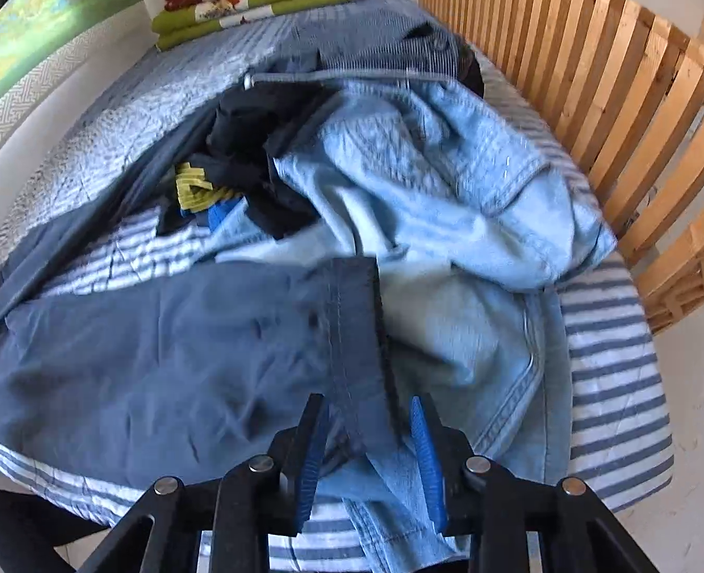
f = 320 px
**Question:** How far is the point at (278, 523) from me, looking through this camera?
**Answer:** 2.3 inches

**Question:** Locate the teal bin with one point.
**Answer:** not visible

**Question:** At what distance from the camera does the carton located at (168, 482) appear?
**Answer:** not in frame

